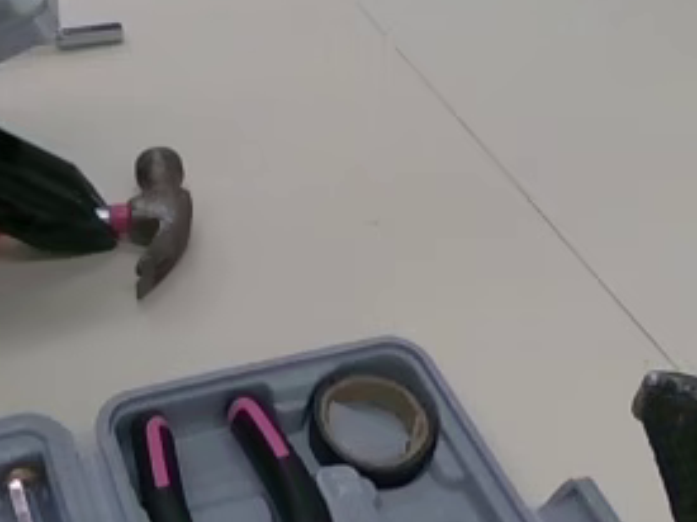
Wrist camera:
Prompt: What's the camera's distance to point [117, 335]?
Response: 35.3 cm

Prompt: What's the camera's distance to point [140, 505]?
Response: 29.2 cm

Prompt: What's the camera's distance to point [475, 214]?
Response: 44.2 cm

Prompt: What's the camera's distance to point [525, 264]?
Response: 42.1 cm

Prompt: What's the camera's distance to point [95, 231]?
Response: 37.7 cm

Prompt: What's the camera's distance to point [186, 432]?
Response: 31.9 cm

